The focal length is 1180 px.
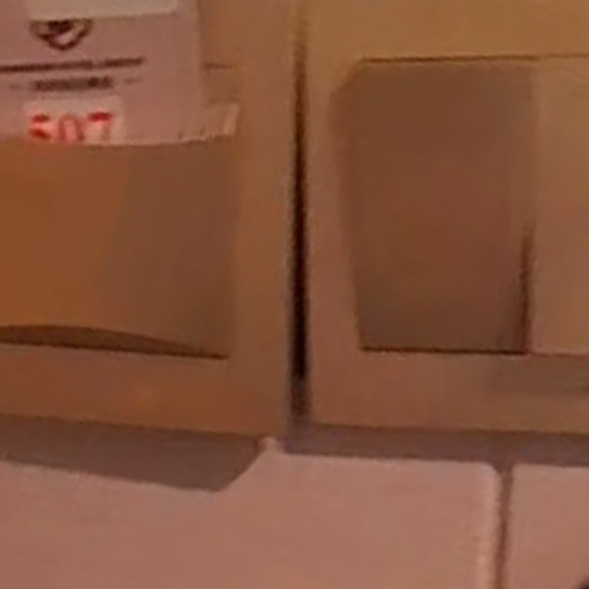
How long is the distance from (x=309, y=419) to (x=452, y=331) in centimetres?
3.5

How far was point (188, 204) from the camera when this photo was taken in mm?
229

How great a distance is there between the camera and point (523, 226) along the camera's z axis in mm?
220

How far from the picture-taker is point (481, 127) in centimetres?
21.9

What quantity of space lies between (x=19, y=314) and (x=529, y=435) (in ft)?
0.35

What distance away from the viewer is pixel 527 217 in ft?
0.72

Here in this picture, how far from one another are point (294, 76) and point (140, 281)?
0.168ft

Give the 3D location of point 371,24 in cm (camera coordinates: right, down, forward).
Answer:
(1.4, -5.0, 22.0)

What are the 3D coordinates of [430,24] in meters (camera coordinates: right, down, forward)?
(0.025, -0.050, 0.219)

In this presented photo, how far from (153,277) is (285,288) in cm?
2.7

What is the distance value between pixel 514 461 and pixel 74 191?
0.10m

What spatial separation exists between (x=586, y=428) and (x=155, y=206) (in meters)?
0.10

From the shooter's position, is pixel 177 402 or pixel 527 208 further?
pixel 177 402

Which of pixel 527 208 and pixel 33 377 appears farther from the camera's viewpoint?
pixel 33 377

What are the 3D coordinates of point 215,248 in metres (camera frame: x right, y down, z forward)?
(-0.015, -0.009, 0.230)

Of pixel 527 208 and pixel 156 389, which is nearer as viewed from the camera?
pixel 527 208

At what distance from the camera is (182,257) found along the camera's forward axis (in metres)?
0.23

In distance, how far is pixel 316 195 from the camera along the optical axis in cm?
22.7

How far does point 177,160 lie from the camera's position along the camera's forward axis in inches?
8.93

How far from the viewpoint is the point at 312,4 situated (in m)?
0.22

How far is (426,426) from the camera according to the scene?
237 mm
